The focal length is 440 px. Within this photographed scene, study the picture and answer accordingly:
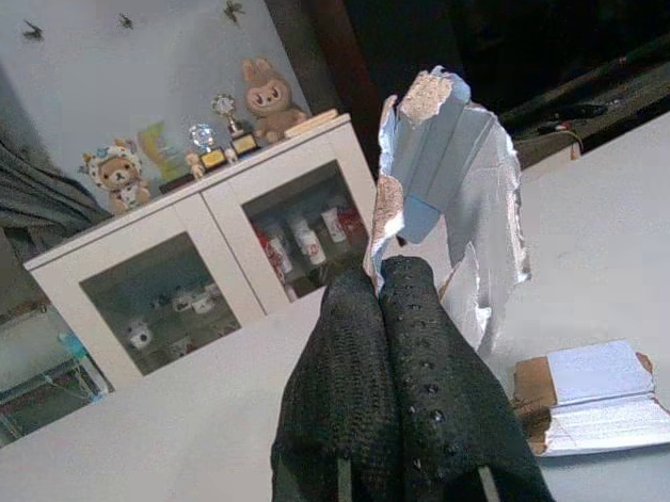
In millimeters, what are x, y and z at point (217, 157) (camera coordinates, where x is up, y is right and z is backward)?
(241, -303, -1116)

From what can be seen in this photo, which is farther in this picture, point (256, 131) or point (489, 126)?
point (256, 131)

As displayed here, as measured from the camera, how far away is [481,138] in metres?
0.126

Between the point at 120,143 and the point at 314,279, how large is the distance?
1.888 ft

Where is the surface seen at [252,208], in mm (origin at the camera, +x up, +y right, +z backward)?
(95, -184, -970)

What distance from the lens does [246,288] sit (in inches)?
38.68

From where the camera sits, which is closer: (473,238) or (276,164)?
(473,238)

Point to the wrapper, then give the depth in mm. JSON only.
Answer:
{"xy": [442, 177], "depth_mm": 140}

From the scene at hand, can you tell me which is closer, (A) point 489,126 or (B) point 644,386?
(A) point 489,126

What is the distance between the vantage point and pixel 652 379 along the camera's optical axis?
241 mm

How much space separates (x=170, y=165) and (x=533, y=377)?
1055 millimetres

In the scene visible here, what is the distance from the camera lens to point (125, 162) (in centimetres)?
105.2

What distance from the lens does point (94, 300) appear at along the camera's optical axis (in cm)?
91.2

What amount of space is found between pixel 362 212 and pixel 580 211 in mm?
574

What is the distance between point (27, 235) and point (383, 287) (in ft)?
4.255

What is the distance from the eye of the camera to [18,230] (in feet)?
3.604

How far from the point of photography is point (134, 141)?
1.079 m

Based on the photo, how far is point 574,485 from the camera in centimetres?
22.0
